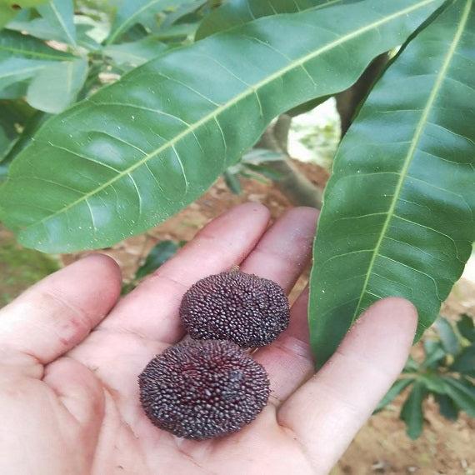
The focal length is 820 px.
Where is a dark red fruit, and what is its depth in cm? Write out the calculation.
Location: (203, 388)
Opposite edges: (140, 392), (268, 385)
Span in the image = sqrt((268 - 140)^2 + (392 - 385)^2) = 128 px
Physical span: about 3.1 cm
Depth = focal length * physical span / span in the image = 820 * 3.1 / 128 = 19.9 cm
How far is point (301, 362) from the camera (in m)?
0.216
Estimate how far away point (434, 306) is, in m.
0.189
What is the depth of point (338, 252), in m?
0.186
